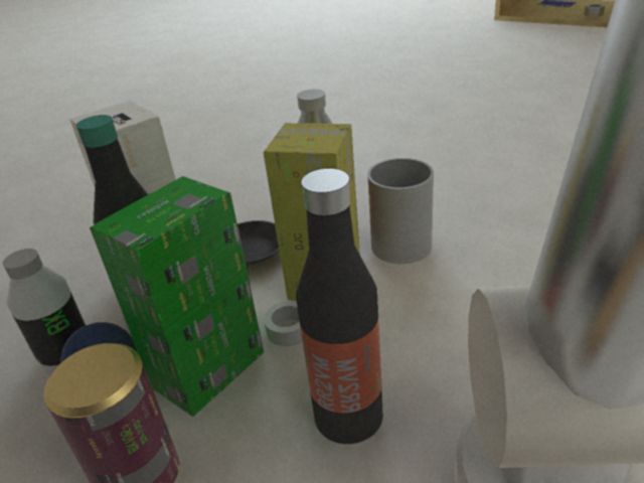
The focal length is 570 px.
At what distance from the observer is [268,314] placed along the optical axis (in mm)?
580

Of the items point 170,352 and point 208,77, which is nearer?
point 170,352

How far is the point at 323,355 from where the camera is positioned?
1.353ft

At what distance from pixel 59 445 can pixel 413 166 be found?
458 mm

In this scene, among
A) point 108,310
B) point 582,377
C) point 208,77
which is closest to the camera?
point 582,377

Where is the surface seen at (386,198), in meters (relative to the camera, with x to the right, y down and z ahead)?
(0.071, -0.046, 0.615)

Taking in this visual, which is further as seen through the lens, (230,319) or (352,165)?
(352,165)

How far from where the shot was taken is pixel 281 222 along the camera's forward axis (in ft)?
1.85

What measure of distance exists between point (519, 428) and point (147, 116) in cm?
44.3

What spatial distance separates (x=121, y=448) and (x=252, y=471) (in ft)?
0.37

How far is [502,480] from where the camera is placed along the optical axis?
0.39m

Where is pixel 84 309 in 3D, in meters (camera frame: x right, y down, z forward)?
(-0.271, 0.077, 0.645)

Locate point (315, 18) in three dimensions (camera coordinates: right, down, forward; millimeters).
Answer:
(-19, -656, 1667)

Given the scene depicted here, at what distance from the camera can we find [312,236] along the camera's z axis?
37.4 centimetres

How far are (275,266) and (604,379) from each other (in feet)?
1.47

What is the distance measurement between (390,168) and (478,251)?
0.14 metres

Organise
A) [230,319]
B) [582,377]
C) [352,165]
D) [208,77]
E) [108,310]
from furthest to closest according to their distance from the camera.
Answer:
[208,77], [108,310], [352,165], [230,319], [582,377]

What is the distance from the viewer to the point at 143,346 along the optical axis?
0.49 meters

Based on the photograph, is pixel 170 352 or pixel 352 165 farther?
pixel 352 165

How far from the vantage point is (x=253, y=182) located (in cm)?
85.9

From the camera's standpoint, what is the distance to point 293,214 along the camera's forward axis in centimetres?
55.6

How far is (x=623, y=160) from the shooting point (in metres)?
0.20

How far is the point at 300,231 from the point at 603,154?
1.253ft
